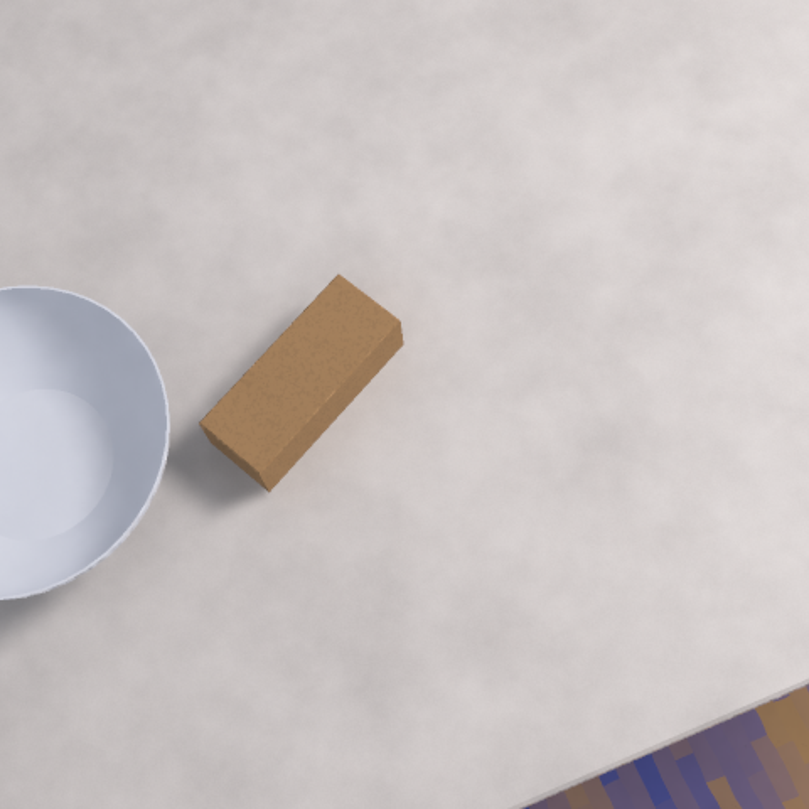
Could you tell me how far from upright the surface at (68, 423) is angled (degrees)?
approx. 90°
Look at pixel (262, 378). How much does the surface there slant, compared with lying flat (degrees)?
approx. 0°
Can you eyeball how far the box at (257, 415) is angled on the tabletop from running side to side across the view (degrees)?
approx. 49°
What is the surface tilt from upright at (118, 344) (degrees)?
approx. 35°
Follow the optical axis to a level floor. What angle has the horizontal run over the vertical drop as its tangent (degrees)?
approx. 20°
